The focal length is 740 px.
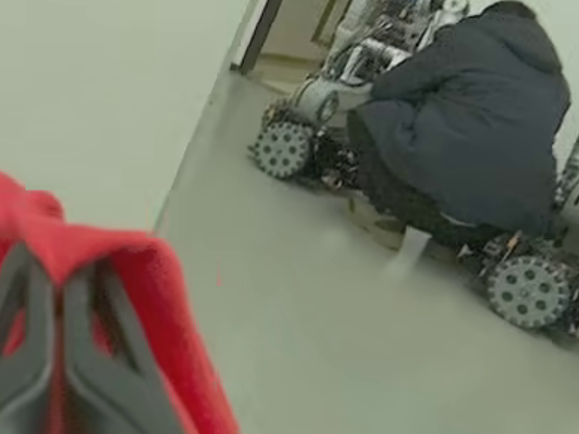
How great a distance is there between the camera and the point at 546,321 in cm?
258.5

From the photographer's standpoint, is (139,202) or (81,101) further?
(139,202)

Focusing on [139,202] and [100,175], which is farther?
[139,202]

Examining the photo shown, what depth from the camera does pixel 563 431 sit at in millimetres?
2031

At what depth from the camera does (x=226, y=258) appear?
2122 millimetres

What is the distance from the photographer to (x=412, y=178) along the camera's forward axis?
261.8 cm

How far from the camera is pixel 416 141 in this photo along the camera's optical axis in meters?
2.589

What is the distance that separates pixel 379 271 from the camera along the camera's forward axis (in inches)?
100.38

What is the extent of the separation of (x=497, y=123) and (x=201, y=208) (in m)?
0.939

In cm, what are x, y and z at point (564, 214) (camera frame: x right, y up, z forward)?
(83.2, 0.6, 274.8)

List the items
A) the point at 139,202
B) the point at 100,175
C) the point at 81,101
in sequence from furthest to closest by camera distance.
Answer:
the point at 139,202 → the point at 100,175 → the point at 81,101

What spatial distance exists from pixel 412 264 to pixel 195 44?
184.4 cm

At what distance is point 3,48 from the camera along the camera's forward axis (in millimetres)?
733

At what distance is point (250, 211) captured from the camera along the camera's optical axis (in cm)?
255.7

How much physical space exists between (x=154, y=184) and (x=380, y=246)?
171.4 centimetres

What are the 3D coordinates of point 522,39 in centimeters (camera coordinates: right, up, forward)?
(71.7, 57.6, 276.0)

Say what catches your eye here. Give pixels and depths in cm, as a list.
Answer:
- person [467,130]: 258.5 cm

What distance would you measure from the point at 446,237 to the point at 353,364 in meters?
1.026
